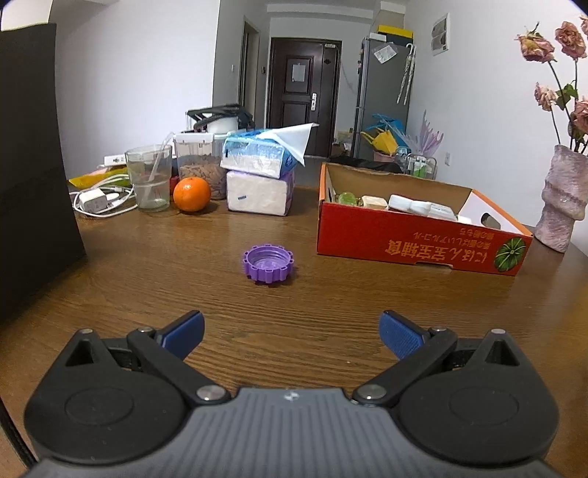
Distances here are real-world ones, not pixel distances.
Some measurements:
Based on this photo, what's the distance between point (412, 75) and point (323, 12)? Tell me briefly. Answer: The distance separating point (412, 75) and point (323, 12) is roughly 2.19 m.
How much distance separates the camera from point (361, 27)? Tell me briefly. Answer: Point (361, 27) has a depth from the camera of 3.36 m.
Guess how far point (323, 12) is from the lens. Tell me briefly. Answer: The camera depth at point (323, 12) is 3.18 m.
